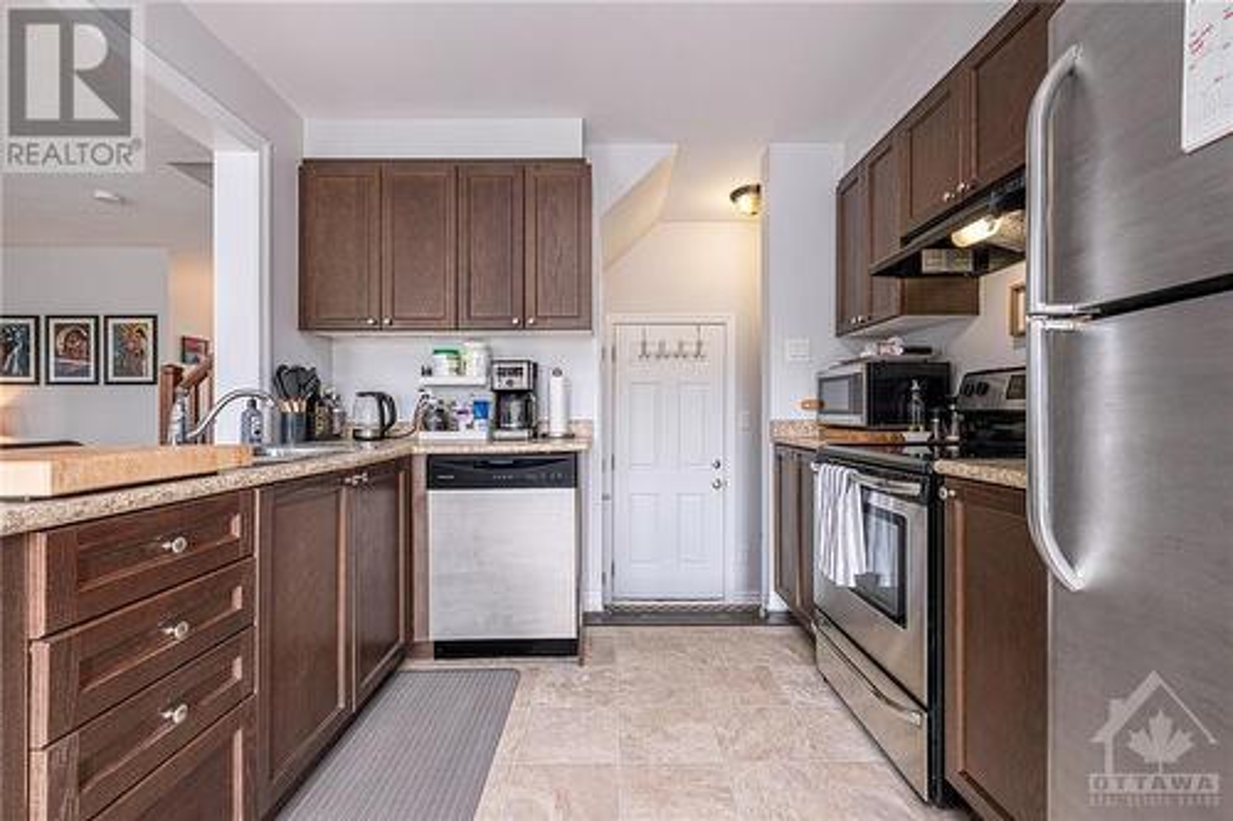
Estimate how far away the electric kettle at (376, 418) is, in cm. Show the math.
Endpoints: (373, 390), (373, 440)
Physical size ~ 24.7 cm
Size in pixels = 440 - 390 = 50 px
Focal length ~ 650 px
Depth = focal length * physical size / size in pixels = 650 * 24.7 / 50 = 321.1 cm
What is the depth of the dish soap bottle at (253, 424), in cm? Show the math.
Endpoints: (252, 397), (253, 446)
Physical size ~ 19.0 cm
Size in pixels = sqrt((253 - 252)**2 + (446 - 397)**2) = 49 px
Depth = focal length * physical size / size in pixels = 650 * 19.0 / 49 = 252.0 cm
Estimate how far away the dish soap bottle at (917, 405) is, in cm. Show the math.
Endpoints: (916, 379), (916, 431)
Physical size ~ 23.2 cm
Size in pixels = 431 - 379 = 52 px
Depth = focal length * physical size / size in pixels = 650 * 23.2 / 52 = 290.0 cm
